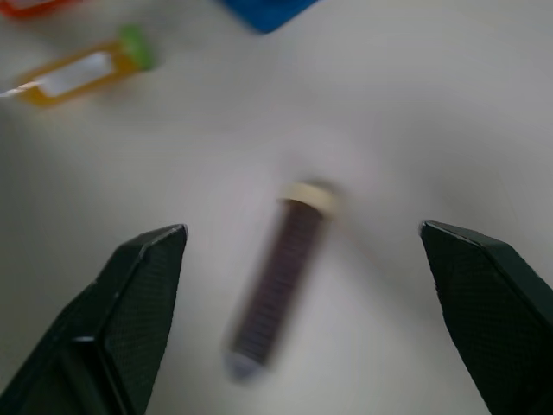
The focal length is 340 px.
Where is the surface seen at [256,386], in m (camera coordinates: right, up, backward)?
(-0.008, -0.092, -0.176)

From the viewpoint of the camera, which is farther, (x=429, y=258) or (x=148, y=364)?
(x=429, y=258)

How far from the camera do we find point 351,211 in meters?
0.204

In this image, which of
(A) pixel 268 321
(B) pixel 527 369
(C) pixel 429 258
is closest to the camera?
(B) pixel 527 369

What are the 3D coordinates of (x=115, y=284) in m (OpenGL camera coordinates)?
(-0.029, -0.014, -0.063)

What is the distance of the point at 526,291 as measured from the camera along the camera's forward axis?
61mm

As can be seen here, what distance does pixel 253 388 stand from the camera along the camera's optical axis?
176 millimetres

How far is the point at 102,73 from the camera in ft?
0.865

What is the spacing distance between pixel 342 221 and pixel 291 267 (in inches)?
1.71

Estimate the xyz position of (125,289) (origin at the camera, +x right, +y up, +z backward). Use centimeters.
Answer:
(-2.7, -1.5, -6.3)

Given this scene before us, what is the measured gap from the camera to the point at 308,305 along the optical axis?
0.189 meters

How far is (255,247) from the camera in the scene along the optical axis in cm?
20.6

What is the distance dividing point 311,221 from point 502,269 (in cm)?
12.7

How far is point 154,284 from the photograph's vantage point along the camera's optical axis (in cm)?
7.5

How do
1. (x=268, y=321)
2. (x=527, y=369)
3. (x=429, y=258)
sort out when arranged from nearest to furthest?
(x=527, y=369) < (x=429, y=258) < (x=268, y=321)

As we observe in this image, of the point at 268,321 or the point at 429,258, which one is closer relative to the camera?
the point at 429,258

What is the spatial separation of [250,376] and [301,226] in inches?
3.29

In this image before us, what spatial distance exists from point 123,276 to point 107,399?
0.070 feet

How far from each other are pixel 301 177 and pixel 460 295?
0.478 feet

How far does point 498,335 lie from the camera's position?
2.63 inches

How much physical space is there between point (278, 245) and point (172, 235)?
10.5 cm

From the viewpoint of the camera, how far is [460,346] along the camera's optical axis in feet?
0.266

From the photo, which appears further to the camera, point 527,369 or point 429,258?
point 429,258
